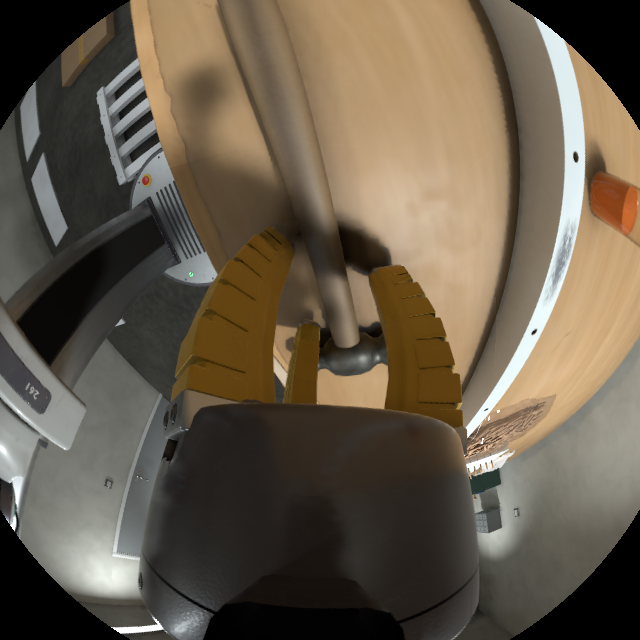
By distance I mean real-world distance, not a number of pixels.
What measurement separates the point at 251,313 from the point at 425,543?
0.222 ft

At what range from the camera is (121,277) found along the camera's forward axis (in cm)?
46.0

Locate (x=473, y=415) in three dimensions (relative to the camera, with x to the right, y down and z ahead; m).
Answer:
(0.188, 0.117, 0.212)

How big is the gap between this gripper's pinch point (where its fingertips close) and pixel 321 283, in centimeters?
0.9

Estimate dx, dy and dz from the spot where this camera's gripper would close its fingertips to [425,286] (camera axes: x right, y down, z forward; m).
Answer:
(0.073, -0.006, 0.011)

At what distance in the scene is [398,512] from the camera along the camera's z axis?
2.0 centimetres

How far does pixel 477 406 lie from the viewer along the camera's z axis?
203 mm

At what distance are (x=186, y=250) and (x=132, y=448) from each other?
7.323 feet

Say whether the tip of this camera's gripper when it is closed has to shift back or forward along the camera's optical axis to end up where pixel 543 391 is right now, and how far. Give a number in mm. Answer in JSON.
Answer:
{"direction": "forward", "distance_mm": 139}

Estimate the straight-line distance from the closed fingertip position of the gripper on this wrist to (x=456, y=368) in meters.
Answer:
0.178

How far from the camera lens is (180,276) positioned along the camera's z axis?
769 mm

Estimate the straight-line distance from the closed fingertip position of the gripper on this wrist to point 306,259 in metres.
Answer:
0.023

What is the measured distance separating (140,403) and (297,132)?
2709mm

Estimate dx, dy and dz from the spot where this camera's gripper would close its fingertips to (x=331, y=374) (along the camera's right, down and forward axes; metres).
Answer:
(0.009, 0.071, 0.081)

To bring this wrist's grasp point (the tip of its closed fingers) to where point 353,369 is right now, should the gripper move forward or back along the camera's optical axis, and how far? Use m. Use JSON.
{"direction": "forward", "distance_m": 0.029}

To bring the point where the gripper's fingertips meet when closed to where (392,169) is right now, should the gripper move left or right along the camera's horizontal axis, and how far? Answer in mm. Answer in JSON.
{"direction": "right", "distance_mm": 37}

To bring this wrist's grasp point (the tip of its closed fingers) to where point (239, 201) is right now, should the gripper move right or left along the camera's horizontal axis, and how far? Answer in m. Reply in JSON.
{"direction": "left", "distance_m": 0.049}

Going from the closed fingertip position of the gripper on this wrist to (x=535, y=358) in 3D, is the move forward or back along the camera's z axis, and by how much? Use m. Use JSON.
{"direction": "forward", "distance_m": 0.067}

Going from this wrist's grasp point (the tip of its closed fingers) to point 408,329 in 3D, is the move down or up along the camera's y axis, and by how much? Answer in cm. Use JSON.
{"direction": "down", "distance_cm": 2.2}

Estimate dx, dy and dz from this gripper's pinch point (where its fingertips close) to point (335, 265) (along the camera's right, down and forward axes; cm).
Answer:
(0.6, -1.1, -1.6)
